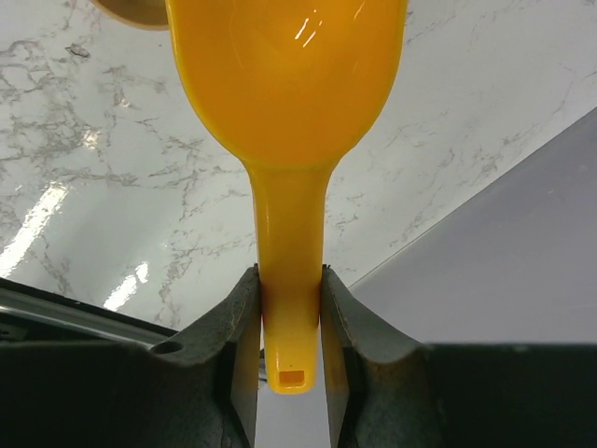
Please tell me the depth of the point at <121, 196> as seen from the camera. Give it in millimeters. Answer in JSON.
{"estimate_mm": 300}
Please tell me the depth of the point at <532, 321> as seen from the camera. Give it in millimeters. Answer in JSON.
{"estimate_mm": 363}
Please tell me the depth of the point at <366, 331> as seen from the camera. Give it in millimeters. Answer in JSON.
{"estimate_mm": 82}
